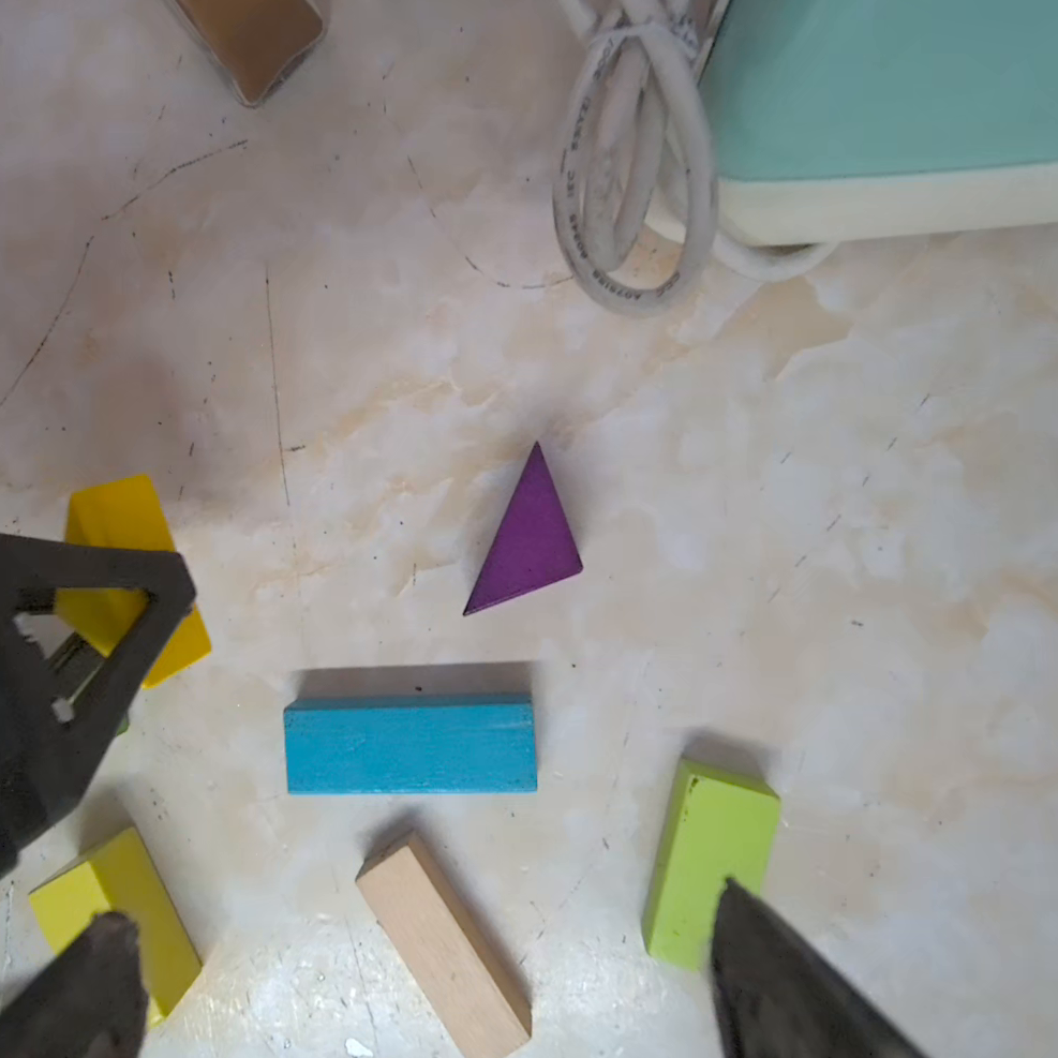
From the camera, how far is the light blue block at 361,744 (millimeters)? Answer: Roughly 257 millimeters
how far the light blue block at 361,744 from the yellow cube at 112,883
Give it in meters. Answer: Roughly 0.104 meters
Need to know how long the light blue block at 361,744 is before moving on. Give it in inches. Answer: Roughly 3.5 inches
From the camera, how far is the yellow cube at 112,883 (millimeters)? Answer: Roughly 263 millimeters
